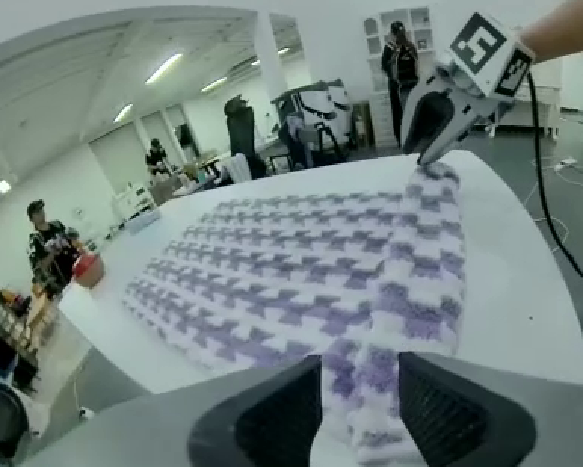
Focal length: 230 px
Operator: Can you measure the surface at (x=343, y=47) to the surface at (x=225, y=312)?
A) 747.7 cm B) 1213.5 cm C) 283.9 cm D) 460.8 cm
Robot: D
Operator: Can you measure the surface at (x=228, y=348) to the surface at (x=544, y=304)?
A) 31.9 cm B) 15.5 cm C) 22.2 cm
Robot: A
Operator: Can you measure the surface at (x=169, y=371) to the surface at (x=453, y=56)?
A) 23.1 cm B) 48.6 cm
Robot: B
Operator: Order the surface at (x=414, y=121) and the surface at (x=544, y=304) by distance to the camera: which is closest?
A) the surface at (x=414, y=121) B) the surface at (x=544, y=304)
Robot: B
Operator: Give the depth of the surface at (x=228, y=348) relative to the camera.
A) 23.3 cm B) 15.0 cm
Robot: A
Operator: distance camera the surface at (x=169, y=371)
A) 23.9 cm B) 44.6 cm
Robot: A
